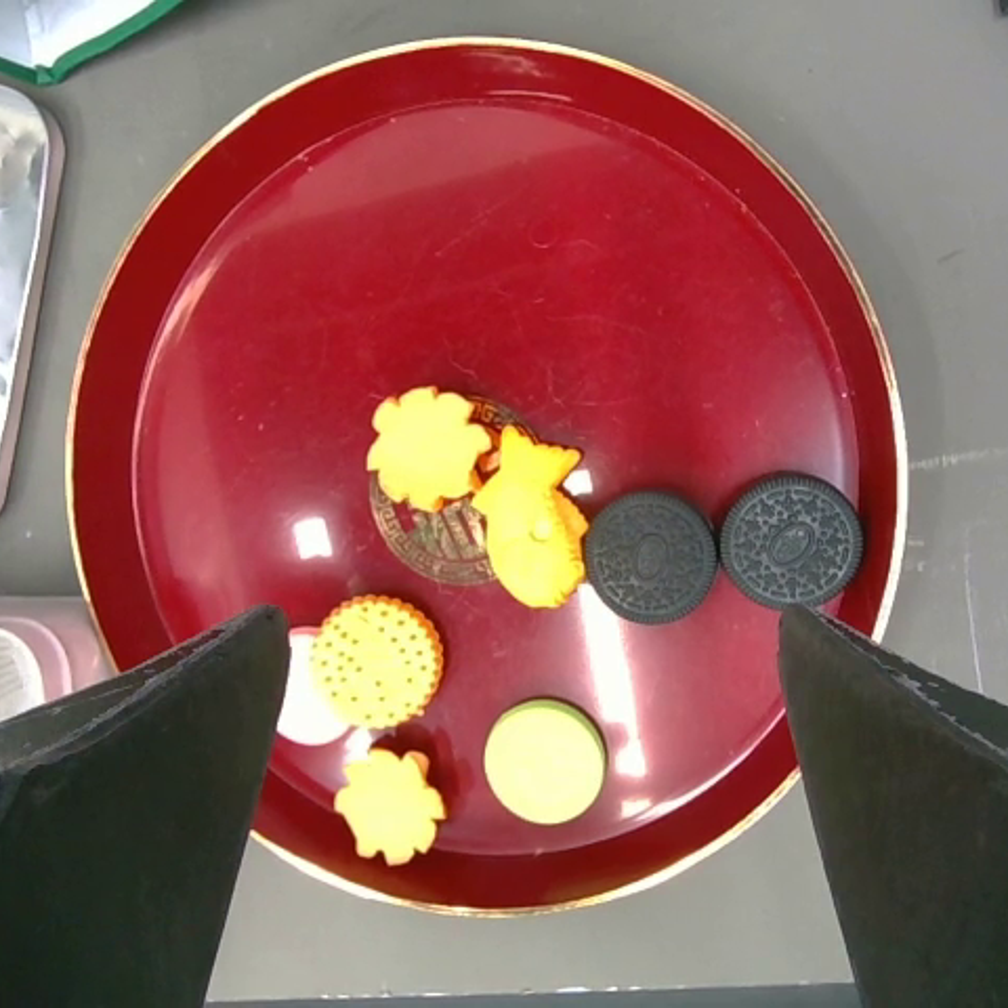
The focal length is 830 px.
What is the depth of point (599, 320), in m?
0.29
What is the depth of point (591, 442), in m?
0.29
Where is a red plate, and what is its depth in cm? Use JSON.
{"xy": [511, 253], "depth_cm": 29.3}
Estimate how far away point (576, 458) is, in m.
0.29
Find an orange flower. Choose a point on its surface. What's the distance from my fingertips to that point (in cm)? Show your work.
Where the fingertips would meet: at (531, 622), depth ≈ 14.9 cm
Orange flower: at (389, 807), depth ≈ 30.5 cm
Ahead = object depth − fingertip depth = 30.5 − 14.9 = 15.6 cm
Right of the fingertips ≈ -5.7 cm
Down from the fingertips ≈ 9.0 cm
Total distance = √(ahead² + right² + down²) = √(15.6² + (-5.7)² + 9.0²) = 18.9 cm
